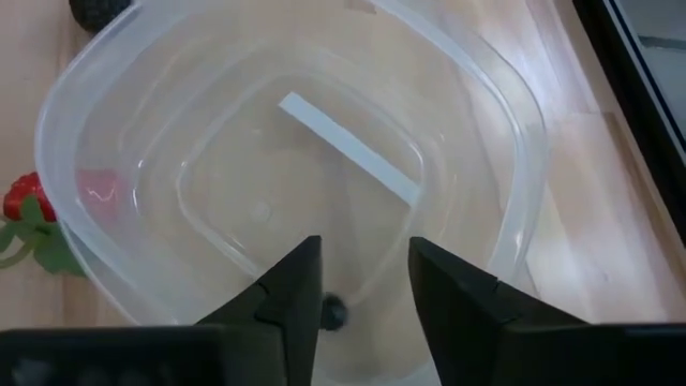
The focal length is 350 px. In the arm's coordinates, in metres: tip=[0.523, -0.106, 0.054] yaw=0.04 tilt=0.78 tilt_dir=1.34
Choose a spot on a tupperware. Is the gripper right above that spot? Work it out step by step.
Tupperware: pixel (504, 204)
Going straight down, the gripper lands at: (336, 276)
Gap right in the image: about 0.099 m
Gap up in the image: about 0.044 m
Image right, in the arm's axes = (cos(yaw), sin(yaw)) = (cos(0.04), sin(0.04)) = (0.999, 0.040)
Image up, in the arm's axes = (-sin(yaw), cos(yaw)) = (-0.040, 0.999)
Move = gap right * image right + gap up * image up = 0.099 * (0.999, 0.040) + 0.044 * (-0.040, 0.999) = (0.097, 0.048) m
New position = tip + move = (0.523, -0.106) + (0.097, 0.048) = (0.620, -0.058) m
Distance to move = sqrt(0.097^2 + 0.048^2) = 0.108 m
Lined up (within 0.02 m)? 0.108 >= 0.02, so no
